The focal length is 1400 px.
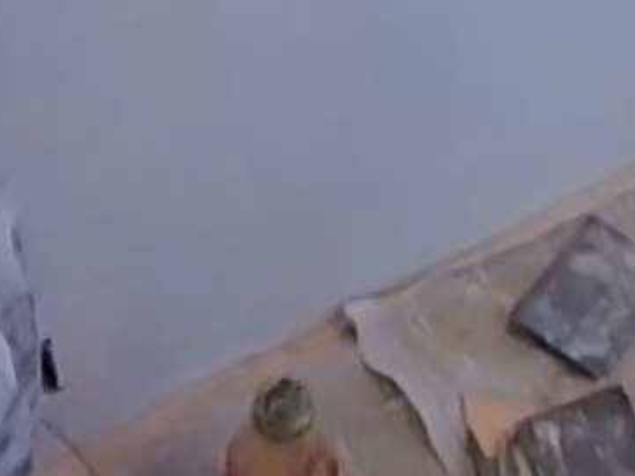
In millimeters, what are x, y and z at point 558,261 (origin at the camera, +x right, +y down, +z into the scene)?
(162, 16, 960)

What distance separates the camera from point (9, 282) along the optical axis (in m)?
0.458

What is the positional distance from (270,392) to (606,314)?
1.053ft

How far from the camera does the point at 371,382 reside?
898 millimetres

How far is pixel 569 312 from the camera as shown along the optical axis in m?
0.936

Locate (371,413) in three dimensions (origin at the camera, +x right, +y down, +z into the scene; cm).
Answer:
(3.4, 11.1, 88.9)

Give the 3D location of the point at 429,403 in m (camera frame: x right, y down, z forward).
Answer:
(0.069, 0.103, 0.883)

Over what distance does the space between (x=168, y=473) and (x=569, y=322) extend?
279mm

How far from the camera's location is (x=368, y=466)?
2.859ft

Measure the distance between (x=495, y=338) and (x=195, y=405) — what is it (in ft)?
0.672

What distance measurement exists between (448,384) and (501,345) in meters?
0.061

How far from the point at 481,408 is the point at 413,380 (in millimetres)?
50

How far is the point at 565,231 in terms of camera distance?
978 millimetres

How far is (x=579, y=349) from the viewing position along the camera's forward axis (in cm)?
91.4

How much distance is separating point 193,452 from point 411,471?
135 mm

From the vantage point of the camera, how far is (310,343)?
2.983 feet

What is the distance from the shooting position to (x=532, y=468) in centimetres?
87.2

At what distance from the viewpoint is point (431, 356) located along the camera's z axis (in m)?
0.901
